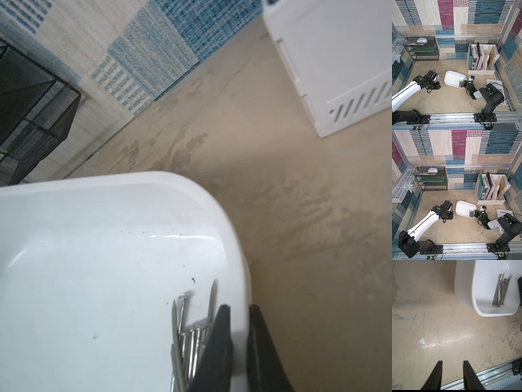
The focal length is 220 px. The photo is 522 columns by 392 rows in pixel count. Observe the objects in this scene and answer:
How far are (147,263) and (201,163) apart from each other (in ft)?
0.408

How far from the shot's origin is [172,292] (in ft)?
0.494

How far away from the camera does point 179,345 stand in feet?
0.449

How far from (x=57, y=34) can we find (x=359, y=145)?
0.532m

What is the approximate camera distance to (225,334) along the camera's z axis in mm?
76

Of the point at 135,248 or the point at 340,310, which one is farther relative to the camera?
the point at 135,248

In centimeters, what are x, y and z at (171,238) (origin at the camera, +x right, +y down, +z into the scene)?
(-1.6, 2.7, 15.9)

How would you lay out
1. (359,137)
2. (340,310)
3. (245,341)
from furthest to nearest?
(359,137), (340,310), (245,341)

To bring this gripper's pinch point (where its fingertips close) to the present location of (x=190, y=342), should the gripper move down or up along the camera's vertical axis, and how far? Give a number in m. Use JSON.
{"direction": "down", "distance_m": 0.031}

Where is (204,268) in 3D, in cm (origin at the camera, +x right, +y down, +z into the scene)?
(0.7, 4.3, 14.3)

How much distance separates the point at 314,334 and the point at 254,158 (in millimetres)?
134

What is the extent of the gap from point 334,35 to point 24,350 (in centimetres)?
27.1

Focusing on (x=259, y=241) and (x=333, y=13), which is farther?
(x=259, y=241)

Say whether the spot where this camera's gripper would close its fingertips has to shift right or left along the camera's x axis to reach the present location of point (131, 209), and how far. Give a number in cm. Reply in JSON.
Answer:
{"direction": "left", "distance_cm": 5.9}

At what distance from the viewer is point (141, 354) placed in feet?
0.484

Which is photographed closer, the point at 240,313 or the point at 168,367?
the point at 240,313

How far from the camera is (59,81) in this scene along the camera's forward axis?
495 mm

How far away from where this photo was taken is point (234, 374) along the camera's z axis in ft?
0.239

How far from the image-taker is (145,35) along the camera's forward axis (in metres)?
0.418

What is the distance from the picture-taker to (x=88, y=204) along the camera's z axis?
16.1 centimetres

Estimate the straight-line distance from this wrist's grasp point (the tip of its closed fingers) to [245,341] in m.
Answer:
0.020

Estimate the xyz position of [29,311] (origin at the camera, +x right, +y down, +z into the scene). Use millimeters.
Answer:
(-120, 80, 191)

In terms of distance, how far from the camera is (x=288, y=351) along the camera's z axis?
0.369 feet

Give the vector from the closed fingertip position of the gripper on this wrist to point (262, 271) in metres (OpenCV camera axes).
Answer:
(0.026, -0.002, 0.049)

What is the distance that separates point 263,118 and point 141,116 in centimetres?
33.0

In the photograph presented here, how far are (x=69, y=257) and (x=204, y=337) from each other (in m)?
0.121

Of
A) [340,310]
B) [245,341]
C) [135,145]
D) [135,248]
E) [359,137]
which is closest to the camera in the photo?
[245,341]
